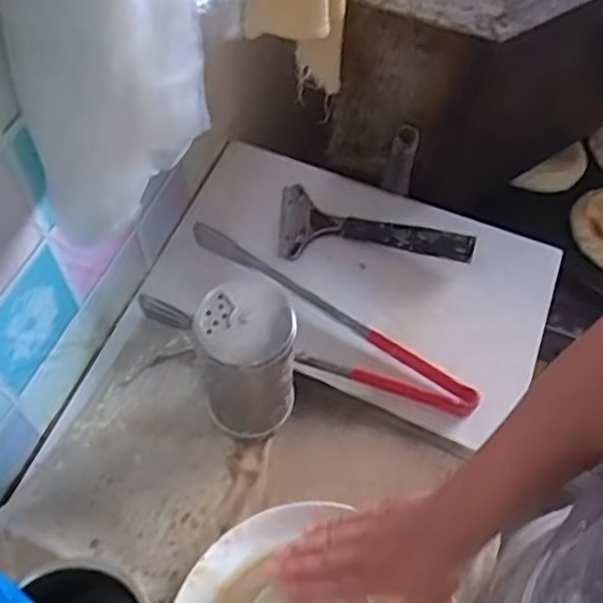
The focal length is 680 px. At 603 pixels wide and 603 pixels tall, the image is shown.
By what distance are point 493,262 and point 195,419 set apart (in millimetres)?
368

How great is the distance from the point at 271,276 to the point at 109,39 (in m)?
0.38

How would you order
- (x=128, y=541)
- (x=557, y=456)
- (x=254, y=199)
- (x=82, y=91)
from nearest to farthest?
(x=82, y=91), (x=557, y=456), (x=128, y=541), (x=254, y=199)

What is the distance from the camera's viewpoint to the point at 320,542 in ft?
1.71

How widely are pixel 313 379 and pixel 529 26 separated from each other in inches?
14.80

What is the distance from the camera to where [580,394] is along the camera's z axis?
423mm

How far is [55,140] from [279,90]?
47.3 cm

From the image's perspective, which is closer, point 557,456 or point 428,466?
point 557,456

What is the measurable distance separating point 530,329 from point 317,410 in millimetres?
247

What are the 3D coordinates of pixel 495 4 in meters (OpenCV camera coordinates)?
(0.180, -0.275, 0.640)

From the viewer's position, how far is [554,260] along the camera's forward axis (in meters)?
0.76

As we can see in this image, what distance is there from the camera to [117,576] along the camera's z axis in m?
0.48

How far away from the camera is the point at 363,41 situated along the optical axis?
66.5 centimetres

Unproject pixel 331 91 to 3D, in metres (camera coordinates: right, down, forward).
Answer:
(0.030, -0.213, 0.705)

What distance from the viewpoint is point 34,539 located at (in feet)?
1.76

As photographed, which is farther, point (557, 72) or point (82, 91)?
point (557, 72)

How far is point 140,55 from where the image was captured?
1.217 feet

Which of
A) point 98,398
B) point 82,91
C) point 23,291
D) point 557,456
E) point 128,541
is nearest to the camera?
point 82,91

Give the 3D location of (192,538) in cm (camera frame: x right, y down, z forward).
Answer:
(-9.3, 20.2, 57.6)

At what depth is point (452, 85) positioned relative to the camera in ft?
2.22

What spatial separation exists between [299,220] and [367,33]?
7.92 inches

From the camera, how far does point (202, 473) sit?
60.9cm

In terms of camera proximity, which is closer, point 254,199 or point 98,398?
point 98,398
